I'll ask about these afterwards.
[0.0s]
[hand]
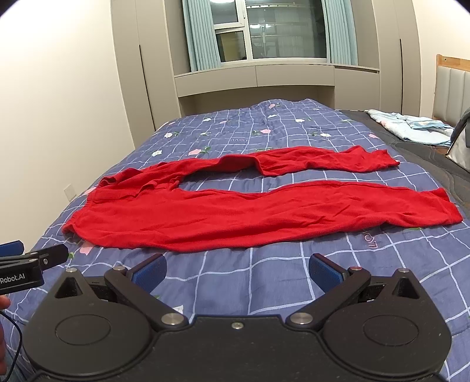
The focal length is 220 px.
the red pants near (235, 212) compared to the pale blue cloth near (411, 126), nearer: The red pants
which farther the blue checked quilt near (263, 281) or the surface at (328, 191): The surface at (328, 191)
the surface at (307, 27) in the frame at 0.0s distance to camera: 186.7 centimeters
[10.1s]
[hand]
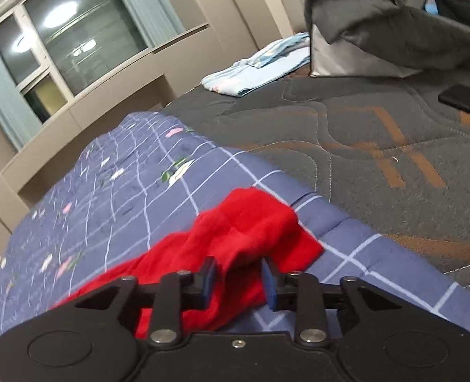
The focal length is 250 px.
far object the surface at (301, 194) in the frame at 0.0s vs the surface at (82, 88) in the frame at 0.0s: The surface at (82, 88) in the frame at 0.0s
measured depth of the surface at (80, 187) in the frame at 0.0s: 124.0 centimeters
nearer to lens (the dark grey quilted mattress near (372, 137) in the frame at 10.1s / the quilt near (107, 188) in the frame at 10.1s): The dark grey quilted mattress
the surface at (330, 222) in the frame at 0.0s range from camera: 30.3 centimeters
